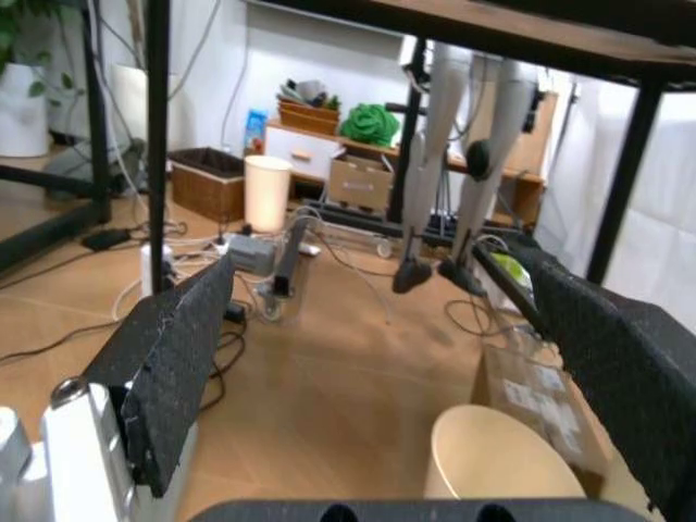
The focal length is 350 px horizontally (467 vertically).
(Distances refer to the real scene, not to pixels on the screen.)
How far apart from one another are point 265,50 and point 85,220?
1.403m

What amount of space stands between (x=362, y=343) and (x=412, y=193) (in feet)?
1.375

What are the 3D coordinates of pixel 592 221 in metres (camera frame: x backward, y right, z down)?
(-1.815, 1.281, -0.154)

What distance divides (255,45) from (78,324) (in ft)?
5.947

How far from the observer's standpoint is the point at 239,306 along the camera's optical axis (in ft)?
3.937

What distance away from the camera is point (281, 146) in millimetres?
2183

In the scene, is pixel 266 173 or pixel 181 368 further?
pixel 266 173

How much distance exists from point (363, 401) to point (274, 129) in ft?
5.114

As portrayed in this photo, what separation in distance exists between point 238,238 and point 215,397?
707 mm

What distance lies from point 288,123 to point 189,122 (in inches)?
31.57

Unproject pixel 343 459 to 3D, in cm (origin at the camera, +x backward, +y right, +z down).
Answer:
(-82.0, -0.5, 34.7)

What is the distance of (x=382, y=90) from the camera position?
2.394 m

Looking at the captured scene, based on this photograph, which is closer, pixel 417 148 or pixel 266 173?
pixel 417 148

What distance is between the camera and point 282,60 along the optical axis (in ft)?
7.758

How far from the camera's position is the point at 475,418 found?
0.621 meters

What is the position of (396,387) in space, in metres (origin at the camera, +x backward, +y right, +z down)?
(-1.059, 0.153, 0.285)

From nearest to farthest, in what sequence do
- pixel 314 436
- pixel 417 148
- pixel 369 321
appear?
pixel 314 436
pixel 417 148
pixel 369 321

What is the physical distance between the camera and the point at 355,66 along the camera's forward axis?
2.360 metres

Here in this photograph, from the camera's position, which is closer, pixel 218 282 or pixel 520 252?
pixel 218 282

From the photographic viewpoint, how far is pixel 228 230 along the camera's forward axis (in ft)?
5.959

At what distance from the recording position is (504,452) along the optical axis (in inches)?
24.20

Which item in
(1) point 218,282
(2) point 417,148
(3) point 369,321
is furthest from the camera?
(3) point 369,321

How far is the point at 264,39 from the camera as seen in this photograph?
2336mm
